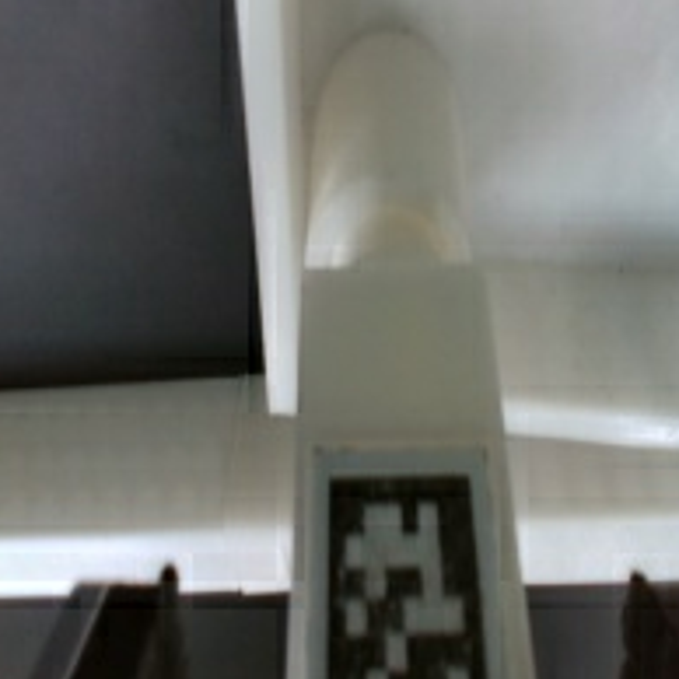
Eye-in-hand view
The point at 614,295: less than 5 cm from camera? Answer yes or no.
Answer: No
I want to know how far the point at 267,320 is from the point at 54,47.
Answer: Around 5.8 cm
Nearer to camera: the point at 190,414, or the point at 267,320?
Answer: The point at 267,320
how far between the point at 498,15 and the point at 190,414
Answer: Around 10.2 cm
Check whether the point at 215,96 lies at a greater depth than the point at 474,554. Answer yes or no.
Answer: Yes
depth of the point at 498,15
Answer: Around 10.9 cm
